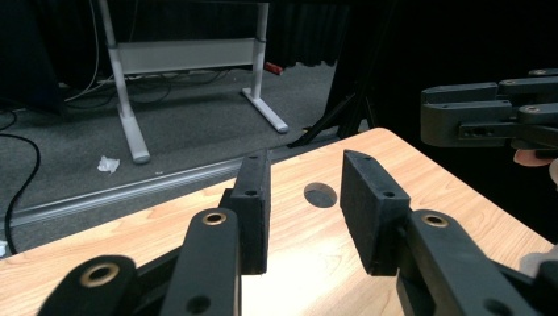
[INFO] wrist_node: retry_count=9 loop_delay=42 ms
From the camera's point of view, is the spot at (299, 162) or the metal floor rail at (132, 188) farther away?
=> metal floor rail at (132, 188)
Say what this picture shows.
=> It shows a dark gripper held over a wooden tabletop, with a carpeted floor and a metal-legged table behind it.
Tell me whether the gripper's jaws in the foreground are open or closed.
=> The jaws are open, with a gap between them.
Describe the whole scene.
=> A dark two-fingered gripper reaches over a light wood-grain tabletop with a round hole in it, and part of a similar dark device shows at the right. Beyond the table is a grey carpeted floor with cables, a small crumpled white scrap and the pale metal legs of another table. Dark curtains hang in the background.
So how far away from us is the spot at (307, 79) in this picture (metres)?
=> 2.24
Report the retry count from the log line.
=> 9 retries
